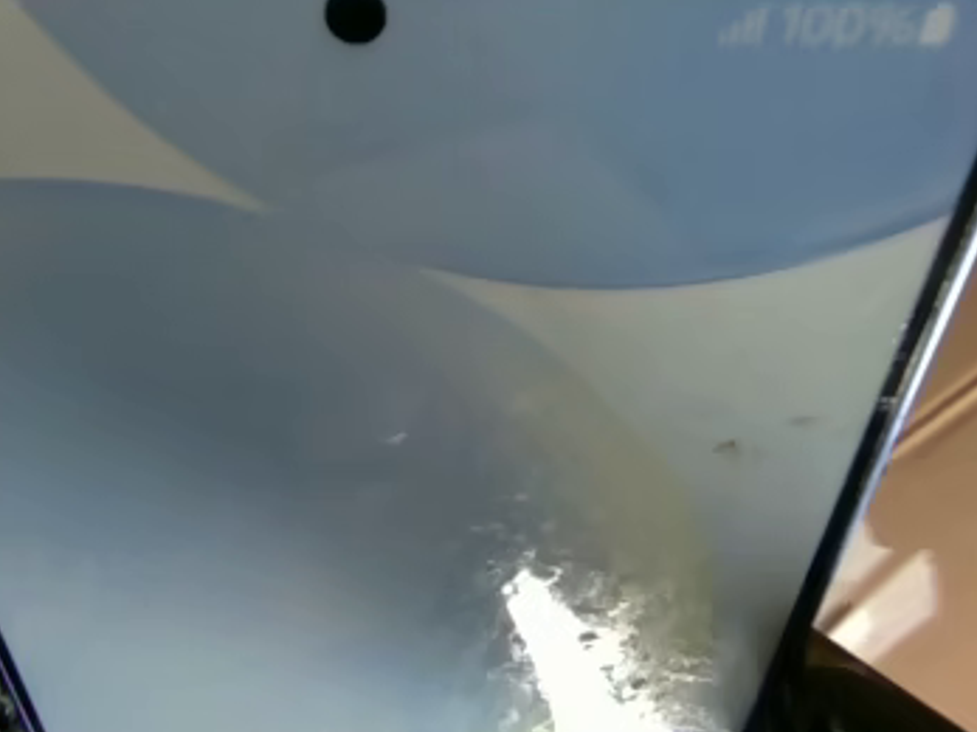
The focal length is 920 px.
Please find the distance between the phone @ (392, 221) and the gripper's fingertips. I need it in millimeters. 55 mm
